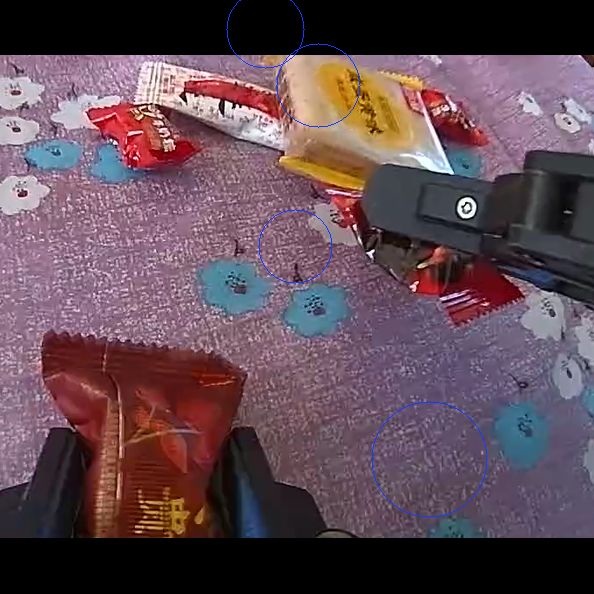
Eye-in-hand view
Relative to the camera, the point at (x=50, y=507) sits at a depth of 7.8 cm.
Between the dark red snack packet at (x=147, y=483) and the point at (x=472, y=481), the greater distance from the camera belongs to the point at (x=472, y=481).
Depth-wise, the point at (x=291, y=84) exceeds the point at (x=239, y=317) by 3.7 cm.
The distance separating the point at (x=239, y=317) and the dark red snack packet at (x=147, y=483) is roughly 7.1 cm.
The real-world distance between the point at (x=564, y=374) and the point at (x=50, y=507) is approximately 18.2 cm.
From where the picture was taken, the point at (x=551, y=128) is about 29.2 cm away.
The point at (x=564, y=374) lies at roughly 18.7 cm from the camera.
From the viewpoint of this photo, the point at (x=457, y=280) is 14.0 cm away.
